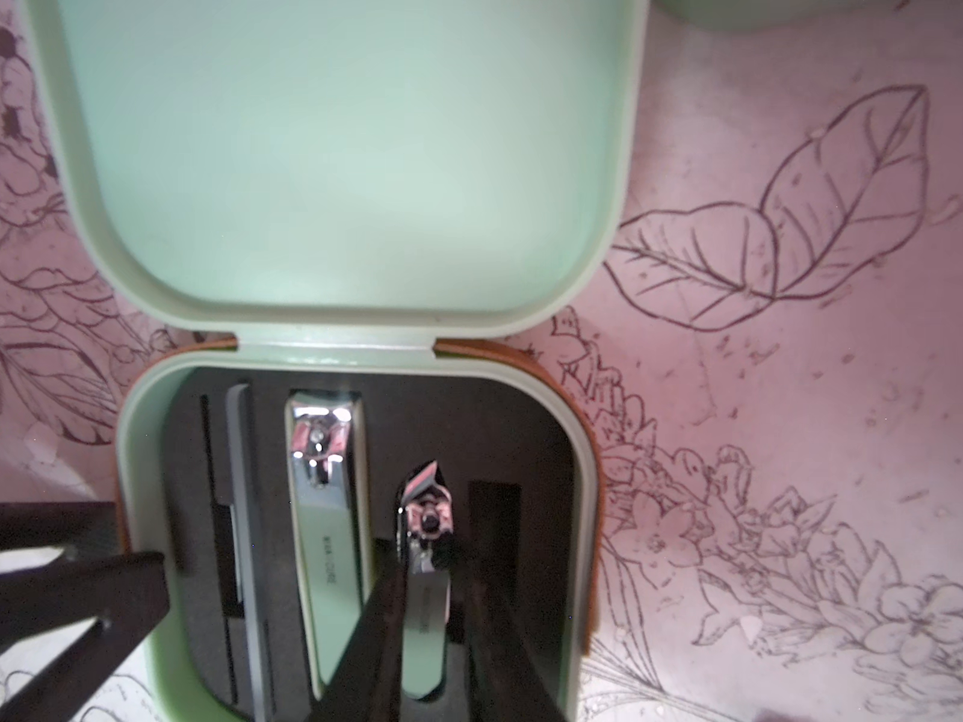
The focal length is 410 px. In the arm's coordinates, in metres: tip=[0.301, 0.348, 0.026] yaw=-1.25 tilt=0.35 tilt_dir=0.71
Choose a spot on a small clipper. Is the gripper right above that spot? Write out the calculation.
Small clipper: pixel (428, 537)
Going straight down, the gripper lands at: (436, 584)
Offset right in the picture: about -0.002 m
Offset up in the picture: about 0.011 m
Picture right, in the arm's axes = (cos(yaw), sin(yaw)) = (cos(-1.25), sin(-1.25)) = (0.315, -0.949)
Picture up, in the arm's axes = (-sin(yaw), cos(yaw)) = (0.949, 0.315)
Move = offset right * picture right + offset up * picture up = -0.002 * (0.315, -0.949) + 0.011 * (0.949, 0.315) = (0.010, 0.005) m
Target = tip + move = (0.301, 0.348) + (0.010, 0.005) = (0.311, 0.353) m
Length of the move = sqrt(0.010^2 + 0.005^2) = 0.011 m
Lined up (within 0.02 m)? 0.011 < 0.02, so yes
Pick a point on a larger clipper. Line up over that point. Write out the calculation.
Larger clipper: pixel (324, 519)
Going straight down, the gripper lands at: (436, 584)
Offset right in the picture: about -0.026 m
Offset up in the picture: about 0.015 m
Picture right, in the arm's axes = (cos(yaw), sin(yaw)) = (cos(-1.25), sin(-1.25)) = (0.315, -0.949)
Picture up, in the arm's axes = (-sin(yaw), cos(yaw)) = (0.949, 0.315)
Move = offset right * picture right + offset up * picture up = -0.026 * (0.315, -0.949) + 0.015 * (0.949, 0.315) = (0.006, 0.029) m
Target = tip + move = (0.301, 0.348) + (0.006, 0.029) = (0.307, 0.377) m
Length of the move = sqrt(0.006^2 + 0.029^2) = 0.030 m
Lined up before the move (within 0.02 m)? 0.030 >= 0.02, so no
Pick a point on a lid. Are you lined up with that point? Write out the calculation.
Lid: pixel (341, 157)
Going straight down, the gripper lands at: (436, 584)
Offset right in the picture: about -0.018 m
Offset up in the picture: about 0.086 m
Picture right, in the arm's axes = (cos(yaw), sin(yaw)) = (cos(-1.25), sin(-1.25)) = (0.315, -0.949)
Picture up, in the arm's axes = (-sin(yaw), cos(yaw)) = (0.949, 0.315)
Move = offset right * picture right + offset up * picture up = -0.018 * (0.315, -0.949) + 0.086 * (0.949, 0.315) = (0.076, 0.044) m
Target = tip + move = (0.301, 0.348) + (0.076, 0.044) = (0.377, 0.392) m
Length of the move = sqrt(0.076^2 + 0.044^2) = 0.088 m
Lined up (within 0.02 m)? 0.088 >= 0.02, so no
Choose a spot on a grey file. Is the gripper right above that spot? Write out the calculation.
Grey file: pixel (240, 531)
Going straight down, the gripper lands at: (436, 584)
Offset right in the picture: about -0.049 m
Offset up in the picture: about 0.008 m
Picture right, in the arm's axes = (cos(yaw), sin(yaw)) = (cos(-1.25), sin(-1.25)) = (0.315, -0.949)
Picture up, in the arm's axes = (-sin(yaw), cos(yaw)) = (0.949, 0.315)
Move = offset right * picture right + offset up * picture up = -0.049 * (0.315, -0.949) + 0.008 * (0.949, 0.315) = (-0.008, 0.049) m
Target = tip + move = (0.301, 0.348) + (-0.008, 0.049) = (0.293, 0.397) m
Length of the move = sqrt((-0.008)^2 + 0.049^2) = 0.050 m
Lined up (within 0.02 m)? 0.050 >= 0.02, so no
